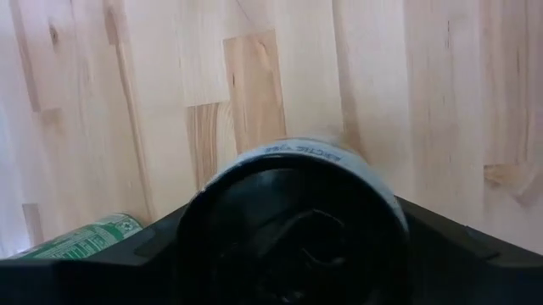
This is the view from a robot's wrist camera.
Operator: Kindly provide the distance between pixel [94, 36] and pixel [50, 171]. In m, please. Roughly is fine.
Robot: Somewhere around 0.15 m.
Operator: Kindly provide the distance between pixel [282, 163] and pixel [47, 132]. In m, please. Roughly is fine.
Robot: Somewhere around 0.31 m.
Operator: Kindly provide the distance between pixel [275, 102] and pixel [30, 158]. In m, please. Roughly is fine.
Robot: Somewhere around 0.27 m.
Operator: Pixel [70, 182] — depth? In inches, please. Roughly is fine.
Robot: The depth is 11 in.
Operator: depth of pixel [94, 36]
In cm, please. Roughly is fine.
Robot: 25 cm or so.
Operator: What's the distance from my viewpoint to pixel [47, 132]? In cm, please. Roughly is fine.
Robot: Looks like 28 cm.
